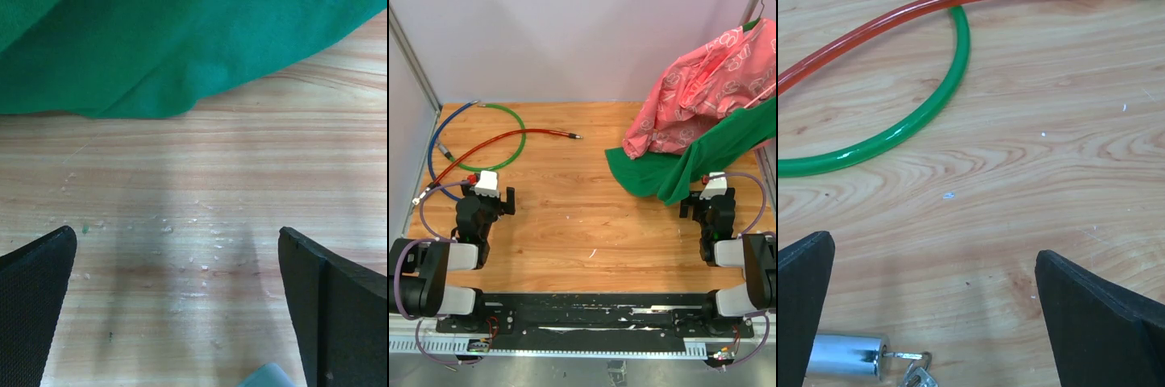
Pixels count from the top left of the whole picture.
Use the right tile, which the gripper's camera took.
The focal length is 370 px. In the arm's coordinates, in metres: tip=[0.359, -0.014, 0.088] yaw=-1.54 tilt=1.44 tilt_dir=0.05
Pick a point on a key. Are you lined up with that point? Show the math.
Key: at (908, 355)
Going straight down, the gripper lands at: (947, 310)
Gap right in the picture ~ -0.022 m
Gap up in the picture ~ -0.025 m
Picture right, in the arm's axes = (cos(yaw), sin(yaw)) = (cos(-1.54), sin(-1.54)) = (0.031, -1.000)
Picture up, in the arm's axes = (-sin(yaw), cos(yaw)) = (1.000, 0.031)
Move = gap right * picture right + gap up * picture up = -0.022 * (0.031, -1.000) + (-0.025) * (1.000, 0.031) = (-0.026, 0.021) m
Target = tip + move = (0.359, -0.014) + (-0.026, 0.021) = (0.333, 0.007) m
Distance to move = sqrt((-0.026)**2 + 0.021**2) = 0.033 m
Lined up (within 0.02 m)? 0.033 >= 0.02, so no
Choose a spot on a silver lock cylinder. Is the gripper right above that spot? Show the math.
Silver lock cylinder: at (848, 356)
Going straight down, the gripper lands at: (947, 310)
Gap right in the picture ~ -0.048 m
Gap up in the picture ~ -0.029 m
Picture right, in the arm's axes = (cos(yaw), sin(yaw)) = (cos(-1.54), sin(-1.54)) = (0.031, -1.000)
Picture up, in the arm's axes = (-sin(yaw), cos(yaw)) = (1.000, 0.031)
Move = gap right * picture right + gap up * picture up = -0.048 * (0.031, -1.000) + (-0.029) * (1.000, 0.031) = (-0.030, 0.047) m
Target = tip + move = (0.359, -0.014) + (-0.030, 0.047) = (0.329, 0.033) m
Distance to move = sqrt((-0.030)**2 + 0.047**2) = 0.056 m
Lined up (within 0.02 m)? 0.056 >= 0.02, so no
